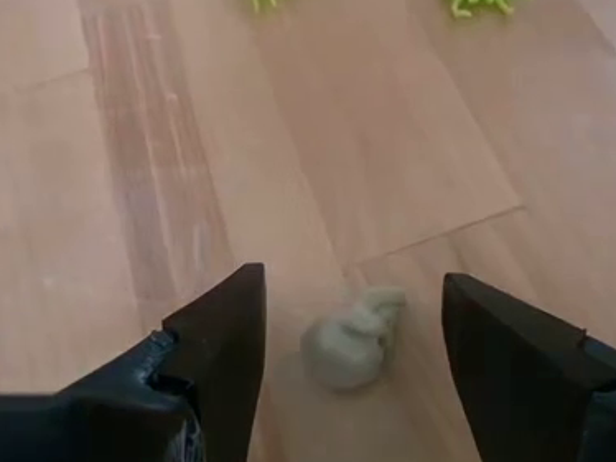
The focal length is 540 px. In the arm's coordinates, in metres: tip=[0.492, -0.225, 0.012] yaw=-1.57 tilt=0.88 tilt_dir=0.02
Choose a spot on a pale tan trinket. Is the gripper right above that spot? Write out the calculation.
Pale tan trinket: pixel (353, 347)
Where the gripper would land: (351, 312)
Gap right in the picture ≈ 0.000 m
Gap up in the picture ≈ -0.008 m
Picture right, in the arm's axes = (cos(yaw), sin(yaw)) = (cos(-1.57), sin(-1.57)) = (0.001, -1.000)
Picture up, in the arm's axes = (-sin(yaw), cos(yaw)) = (1.000, 0.001)
Move = gap right × picture right + gap up × picture up = 0.000 × (0.001, -1.000) + (-0.008) × (1.000, 0.001) = (-0.008, 0.000) m
Target = tip + move = (0.492, -0.225) + (-0.008, 0.000) = (0.484, -0.225) m
Length of the move = √((-0.008)² + 0.000²) = 0.008 m
Lined up (within 0.02 m)? 0.008 < 0.02, so yes
